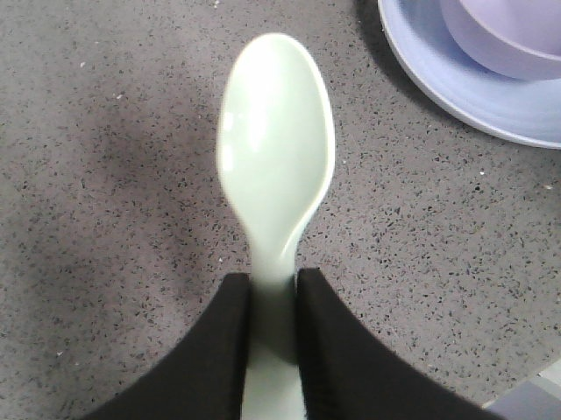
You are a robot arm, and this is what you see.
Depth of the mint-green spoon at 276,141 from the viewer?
121 mm

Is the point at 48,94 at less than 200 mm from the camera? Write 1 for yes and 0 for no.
0

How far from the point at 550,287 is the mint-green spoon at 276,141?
236 mm

